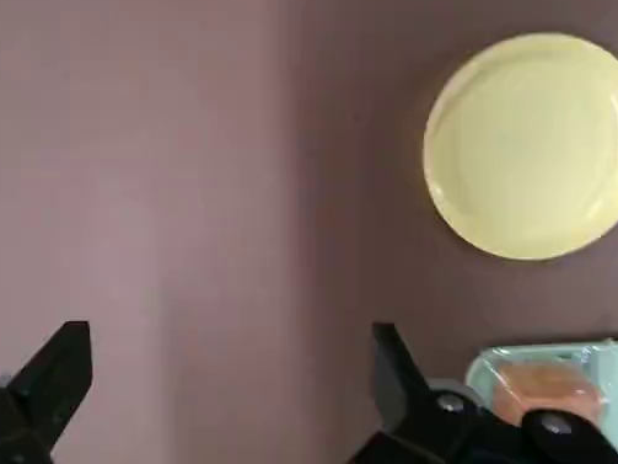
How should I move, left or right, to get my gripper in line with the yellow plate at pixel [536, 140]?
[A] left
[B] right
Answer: [B]
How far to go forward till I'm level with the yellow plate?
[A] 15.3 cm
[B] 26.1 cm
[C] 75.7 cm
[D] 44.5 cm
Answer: [B]
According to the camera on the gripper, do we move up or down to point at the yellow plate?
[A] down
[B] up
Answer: [B]
